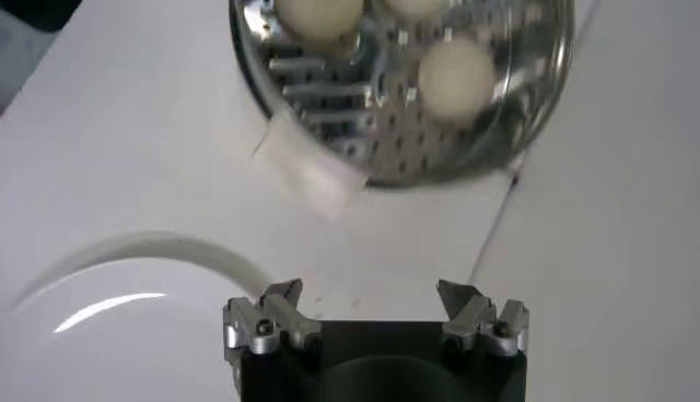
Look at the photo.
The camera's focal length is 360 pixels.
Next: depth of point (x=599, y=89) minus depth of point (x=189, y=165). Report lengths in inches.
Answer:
7.9
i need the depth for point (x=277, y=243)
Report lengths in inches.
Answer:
18.0
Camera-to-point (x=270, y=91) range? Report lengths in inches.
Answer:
10.4
